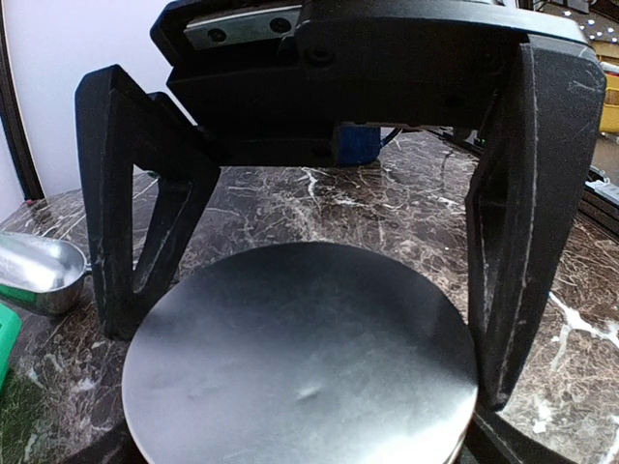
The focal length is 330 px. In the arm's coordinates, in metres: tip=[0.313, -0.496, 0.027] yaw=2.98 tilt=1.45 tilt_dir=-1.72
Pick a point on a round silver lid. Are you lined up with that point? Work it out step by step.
Round silver lid: at (295, 353)
Going straight down, the gripper lands at: (310, 409)
Offset right in the image ≈ 0.000 m
Offset up in the image ≈ -0.007 m, ignoring height (the point only appears above the landing spot because of the viewpoint)
Image right, in the arm's axes = (cos(yaw), sin(yaw)) = (cos(2.98), sin(2.98)) = (-0.987, 0.161)
Image up, in the arm's axes = (-sin(yaw), cos(yaw)) = (-0.161, -0.987)
Move = offset right × image right + offset up × image up = 0.000 × (-0.987, 0.161) + (-0.007) × (-0.161, -0.987) = (0.001, 0.007) m
Target = tip + move = (0.313, -0.496) + (0.001, 0.007) = (0.314, -0.489) m
Length of the move = √(0.001² + 0.007²) = 0.007 m
Lined up (within 0.02 m)? 0.007 < 0.02, so yes
